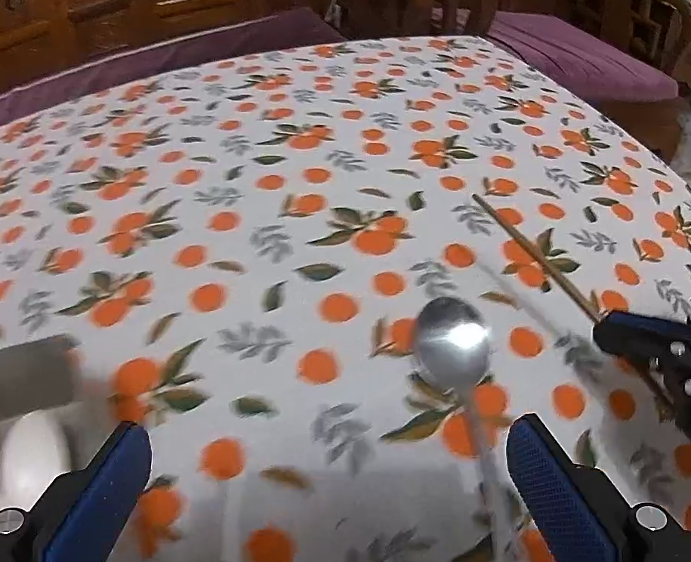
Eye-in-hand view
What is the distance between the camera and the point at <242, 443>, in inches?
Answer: 8.1
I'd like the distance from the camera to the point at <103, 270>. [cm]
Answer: 28.4
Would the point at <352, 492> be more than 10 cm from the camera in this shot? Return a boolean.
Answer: true
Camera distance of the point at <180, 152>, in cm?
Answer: 38.5
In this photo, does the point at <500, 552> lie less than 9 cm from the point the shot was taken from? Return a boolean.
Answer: false
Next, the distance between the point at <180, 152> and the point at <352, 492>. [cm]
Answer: 32.2
